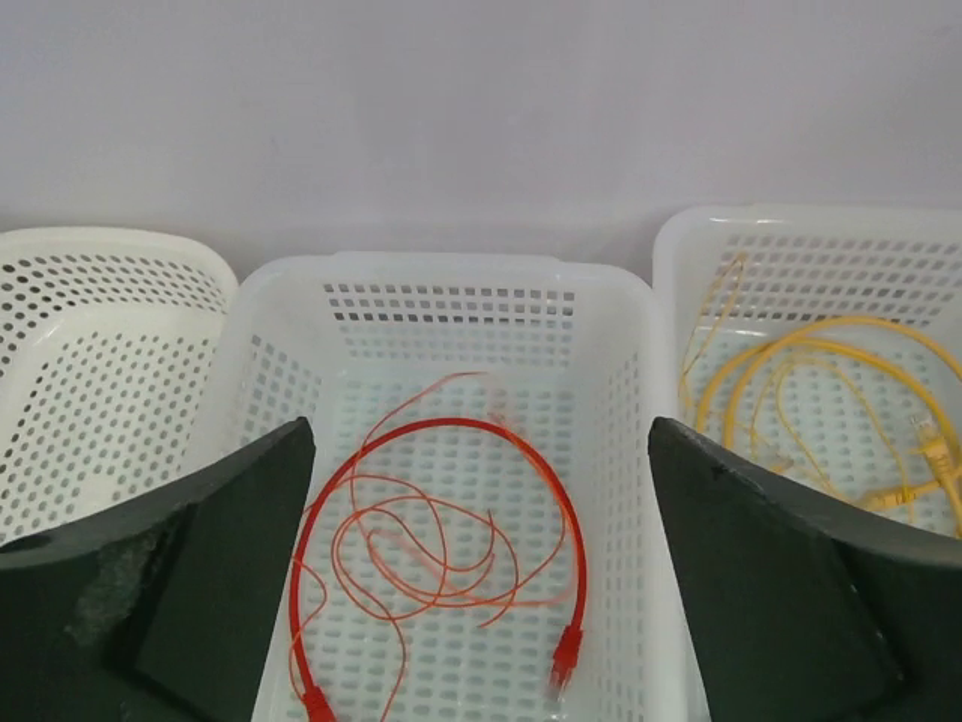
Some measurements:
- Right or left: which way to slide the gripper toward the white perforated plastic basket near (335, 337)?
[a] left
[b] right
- [a]
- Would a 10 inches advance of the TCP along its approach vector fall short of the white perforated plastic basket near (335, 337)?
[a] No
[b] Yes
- [a]
